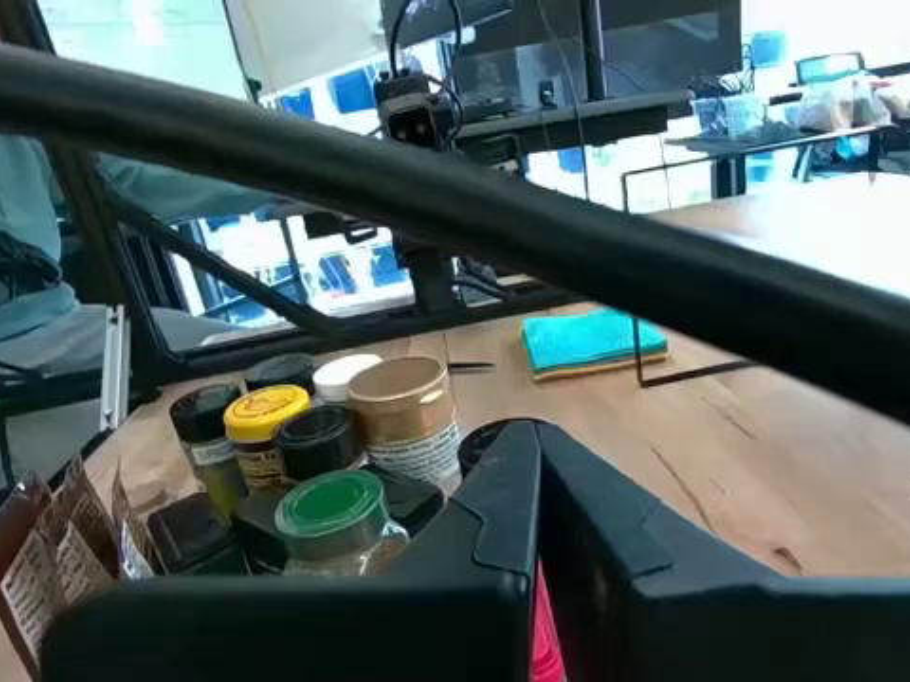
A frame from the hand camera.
Suppose the black lid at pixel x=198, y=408 gets towed away from the tan-lidded jar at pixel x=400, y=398. Which side of the black lid is at the back, right or left?
right
If I stand where the camera is, which way do I move my hand to go from the tan-lidded jar to the black lid, right or left?
left
